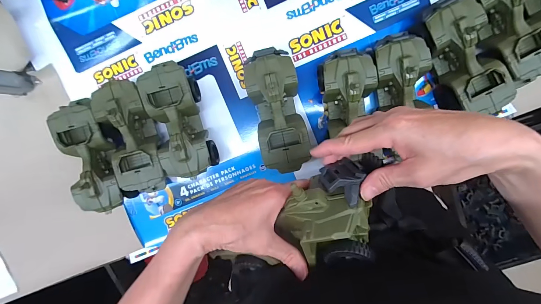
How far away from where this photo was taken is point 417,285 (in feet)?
0.83

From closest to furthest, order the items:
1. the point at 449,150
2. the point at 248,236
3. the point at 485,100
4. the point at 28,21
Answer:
the point at 449,150 < the point at 248,236 < the point at 485,100 < the point at 28,21

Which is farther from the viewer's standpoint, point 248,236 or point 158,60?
point 158,60

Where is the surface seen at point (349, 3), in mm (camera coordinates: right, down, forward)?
(131, -247, 455)

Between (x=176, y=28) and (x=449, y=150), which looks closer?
(x=449, y=150)

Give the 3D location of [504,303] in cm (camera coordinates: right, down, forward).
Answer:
(18.0, 11.7, 21.1)

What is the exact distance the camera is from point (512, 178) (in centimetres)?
21.4

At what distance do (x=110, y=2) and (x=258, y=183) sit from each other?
1.408 ft

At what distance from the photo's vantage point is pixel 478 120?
7.73 inches

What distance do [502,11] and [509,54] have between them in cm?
6.4

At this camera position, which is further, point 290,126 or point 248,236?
point 290,126

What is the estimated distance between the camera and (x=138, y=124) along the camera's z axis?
0.46m

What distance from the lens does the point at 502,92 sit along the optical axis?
406mm

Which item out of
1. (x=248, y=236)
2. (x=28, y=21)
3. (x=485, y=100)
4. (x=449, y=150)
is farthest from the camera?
(x=28, y=21)

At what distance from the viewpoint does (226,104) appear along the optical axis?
19.40 inches

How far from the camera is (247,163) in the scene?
1.666 ft

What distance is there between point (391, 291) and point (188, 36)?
47.1 cm

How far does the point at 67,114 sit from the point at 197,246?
350 millimetres

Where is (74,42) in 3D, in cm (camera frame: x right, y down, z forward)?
(-34.4, -19.2, 48.2)

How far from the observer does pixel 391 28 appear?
0.46 meters

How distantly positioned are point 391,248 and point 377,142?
0.397ft

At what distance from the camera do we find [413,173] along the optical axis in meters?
0.21

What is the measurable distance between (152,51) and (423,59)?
17.34 inches
